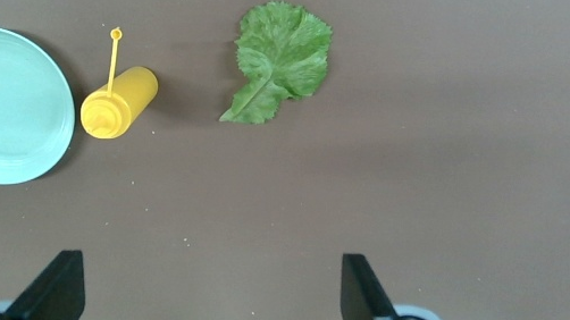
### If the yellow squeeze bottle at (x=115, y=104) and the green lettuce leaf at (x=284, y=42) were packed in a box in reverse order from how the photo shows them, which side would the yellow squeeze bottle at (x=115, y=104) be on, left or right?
right

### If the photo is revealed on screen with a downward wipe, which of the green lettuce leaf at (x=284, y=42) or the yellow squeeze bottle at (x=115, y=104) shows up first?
the green lettuce leaf

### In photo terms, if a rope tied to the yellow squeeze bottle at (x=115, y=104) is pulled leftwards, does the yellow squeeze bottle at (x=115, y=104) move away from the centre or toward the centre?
away from the centre

